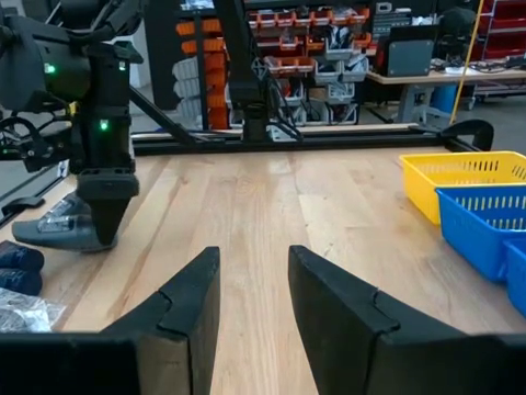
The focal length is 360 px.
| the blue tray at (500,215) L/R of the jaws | right |
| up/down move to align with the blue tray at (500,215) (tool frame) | down 0.098 meters |
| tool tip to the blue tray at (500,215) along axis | 0.263 meters |
